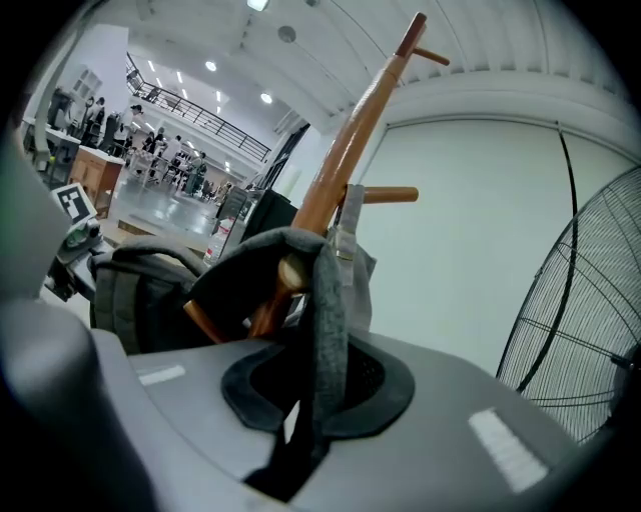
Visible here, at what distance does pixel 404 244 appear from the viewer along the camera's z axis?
0.947 m

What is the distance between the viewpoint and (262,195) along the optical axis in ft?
1.667

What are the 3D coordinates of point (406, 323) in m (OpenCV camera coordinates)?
(0.487, 0.421, 0.781)

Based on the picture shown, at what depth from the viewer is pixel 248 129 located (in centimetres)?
457.3

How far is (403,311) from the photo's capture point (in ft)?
2.689

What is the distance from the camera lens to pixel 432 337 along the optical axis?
0.652m

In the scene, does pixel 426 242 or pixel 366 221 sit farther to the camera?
pixel 366 221

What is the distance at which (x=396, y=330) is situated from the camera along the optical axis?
31.83 inches

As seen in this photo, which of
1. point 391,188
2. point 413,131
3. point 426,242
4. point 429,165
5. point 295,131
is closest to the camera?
point 391,188

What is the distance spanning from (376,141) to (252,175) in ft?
19.875

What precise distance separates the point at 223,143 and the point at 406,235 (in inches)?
270.96

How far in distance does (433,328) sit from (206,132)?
7684mm

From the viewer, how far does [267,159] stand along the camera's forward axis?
16.306 ft

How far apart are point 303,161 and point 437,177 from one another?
1998 millimetres

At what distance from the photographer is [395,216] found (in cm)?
105.5

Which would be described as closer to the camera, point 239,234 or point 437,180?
point 239,234

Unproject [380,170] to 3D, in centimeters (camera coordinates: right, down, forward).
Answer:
(53.9, -78.8, 129.5)

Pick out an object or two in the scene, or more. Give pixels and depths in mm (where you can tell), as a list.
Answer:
- strap [325, 309]
- rack peg [289, 273]: 97 mm
